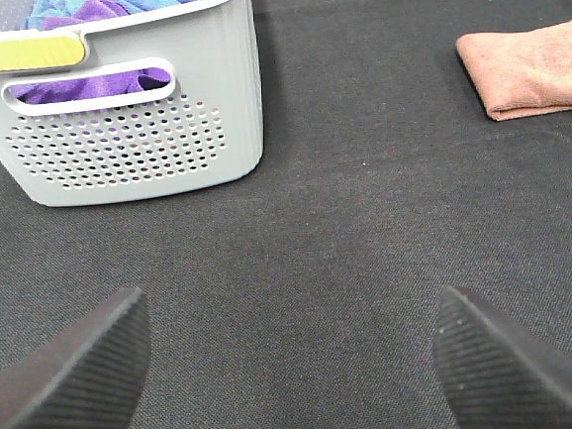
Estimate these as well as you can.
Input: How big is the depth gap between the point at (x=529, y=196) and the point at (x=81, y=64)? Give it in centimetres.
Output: Something like 10.8 centimeters.
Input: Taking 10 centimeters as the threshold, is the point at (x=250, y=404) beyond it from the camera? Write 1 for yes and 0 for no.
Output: 1
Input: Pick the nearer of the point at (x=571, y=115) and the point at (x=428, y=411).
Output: The point at (x=428, y=411) is nearer.
